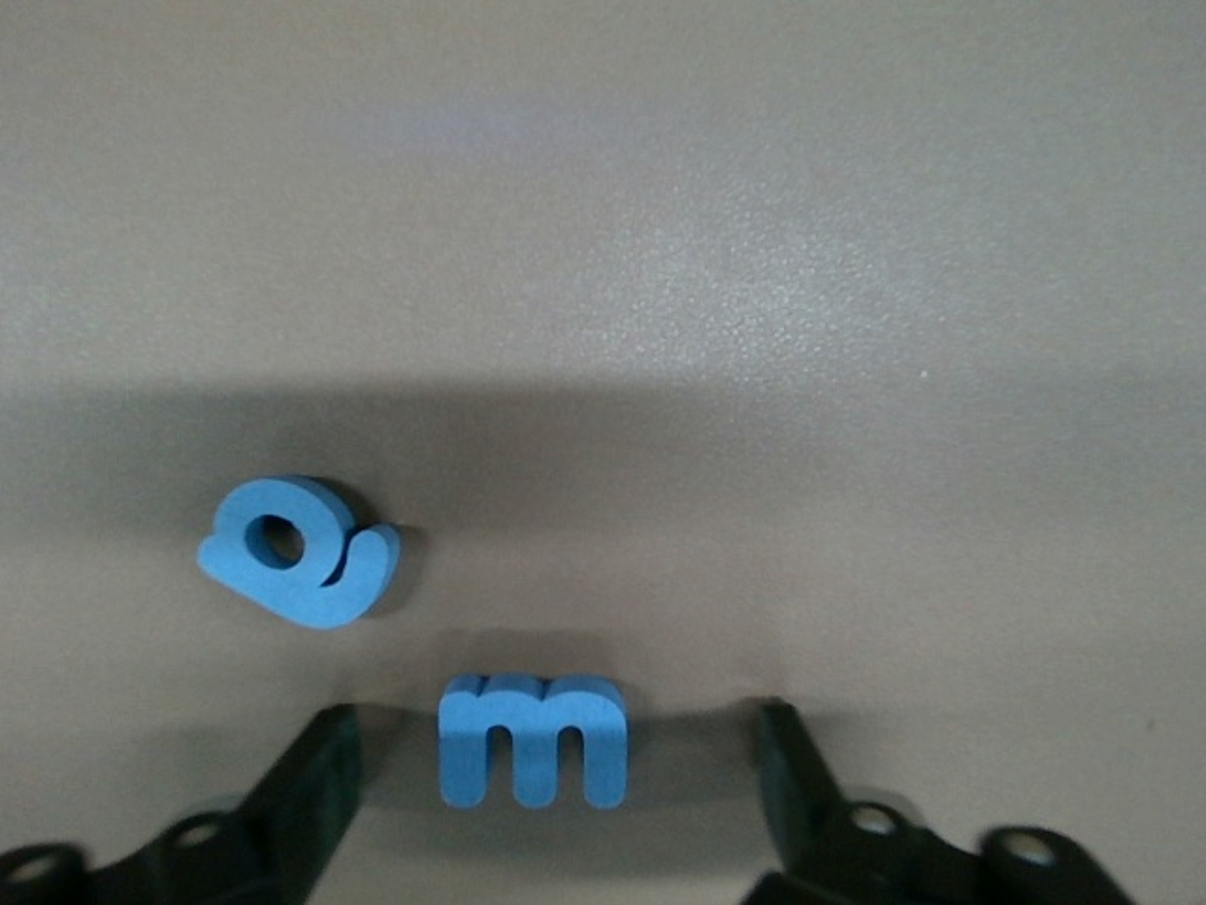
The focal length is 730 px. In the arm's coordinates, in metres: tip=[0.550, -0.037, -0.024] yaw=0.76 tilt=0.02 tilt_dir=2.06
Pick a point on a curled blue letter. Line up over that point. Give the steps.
Curled blue letter: at (342, 574)
Where the gripper would land: (559, 721)
Gap right in the image ≈ -0.039 m
Gap up in the image ≈ 0.041 m
Image right, in the arm's axes = (cos(yaw), sin(yaw)) = (cos(0.76), sin(0.76)) = (0.725, 0.689)
Image up, in the arm's axes = (-sin(yaw), cos(yaw)) = (-0.689, 0.725)
Move = gap right * image right + gap up * image up = -0.039 * (0.725, 0.689) + 0.041 * (-0.689, 0.725) = (-0.057, 0.003) m
Goal = tip + move = (0.550, -0.037) + (-0.057, 0.003) = (0.493, -0.034) m
Distance to move = sqrt((-0.057)^2 + 0.003^2) = 0.057 m
Lined up already (within 0.02 m)? 0.057 >= 0.02, so no
